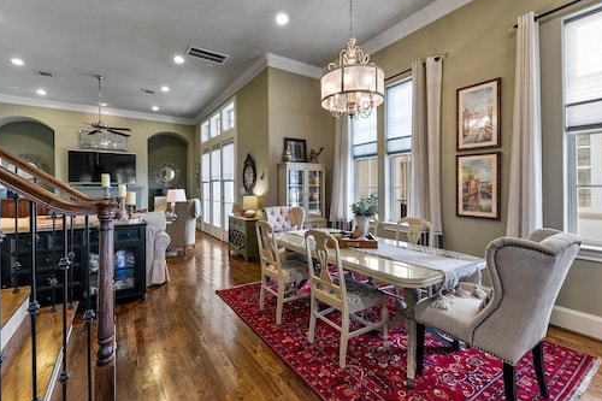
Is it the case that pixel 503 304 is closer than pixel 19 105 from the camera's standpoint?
Yes

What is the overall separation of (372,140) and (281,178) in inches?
67.4

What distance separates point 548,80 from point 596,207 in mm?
1262

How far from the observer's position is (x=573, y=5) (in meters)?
2.63

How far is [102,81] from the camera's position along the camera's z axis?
19.2 feet

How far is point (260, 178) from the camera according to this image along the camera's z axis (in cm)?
548

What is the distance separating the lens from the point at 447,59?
3600 mm

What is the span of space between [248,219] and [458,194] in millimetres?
3252

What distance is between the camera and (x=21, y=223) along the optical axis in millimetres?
3589

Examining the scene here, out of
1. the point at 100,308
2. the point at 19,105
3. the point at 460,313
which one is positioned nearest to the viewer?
the point at 100,308

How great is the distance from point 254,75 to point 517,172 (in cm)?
447

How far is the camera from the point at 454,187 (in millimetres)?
3655

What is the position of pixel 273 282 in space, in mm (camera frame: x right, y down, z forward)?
(-382, 1092, 4044)

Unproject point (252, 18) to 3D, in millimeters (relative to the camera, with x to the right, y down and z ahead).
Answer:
(-667, -2465, 3747)

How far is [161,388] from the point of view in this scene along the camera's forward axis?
2058 millimetres

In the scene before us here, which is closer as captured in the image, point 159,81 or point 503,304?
point 503,304

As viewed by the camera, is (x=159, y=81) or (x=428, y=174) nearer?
(x=428, y=174)

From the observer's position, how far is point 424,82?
3825mm

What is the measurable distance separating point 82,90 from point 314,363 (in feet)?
24.9

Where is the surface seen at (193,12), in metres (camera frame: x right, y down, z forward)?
(-1.41, -2.45, 3.57)

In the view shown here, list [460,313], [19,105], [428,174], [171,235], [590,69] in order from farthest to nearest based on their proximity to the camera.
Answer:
[19,105]
[171,235]
[428,174]
[590,69]
[460,313]

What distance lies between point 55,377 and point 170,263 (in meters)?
3.61

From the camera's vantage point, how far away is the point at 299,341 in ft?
8.61
